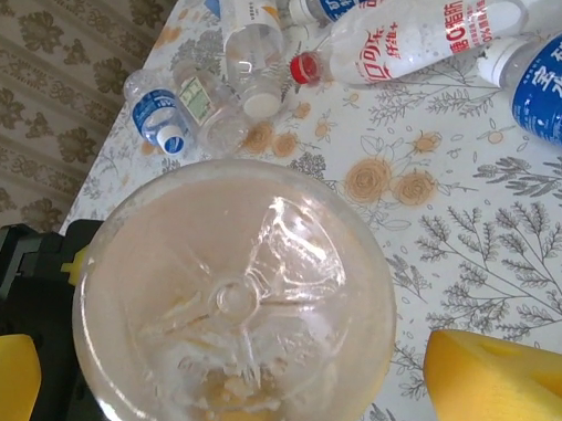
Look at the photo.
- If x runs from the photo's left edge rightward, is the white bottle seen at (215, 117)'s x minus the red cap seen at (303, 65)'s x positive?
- no
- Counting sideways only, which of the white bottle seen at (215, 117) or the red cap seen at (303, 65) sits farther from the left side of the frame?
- the red cap
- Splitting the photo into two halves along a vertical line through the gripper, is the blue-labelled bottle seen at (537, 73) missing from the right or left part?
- left
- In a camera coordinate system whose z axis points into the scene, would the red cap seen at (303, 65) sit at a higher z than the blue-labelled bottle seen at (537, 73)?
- yes
